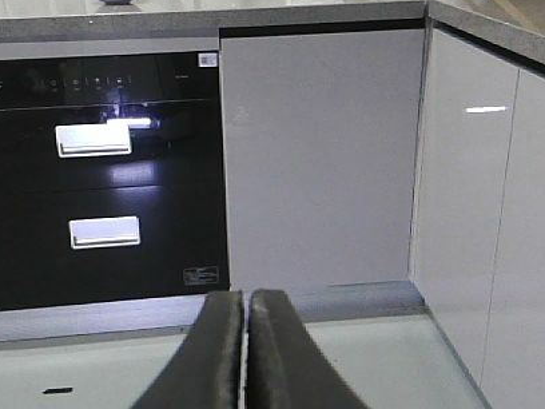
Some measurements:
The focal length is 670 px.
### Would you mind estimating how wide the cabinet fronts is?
0.45 metres.

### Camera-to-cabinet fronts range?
1.57 metres.

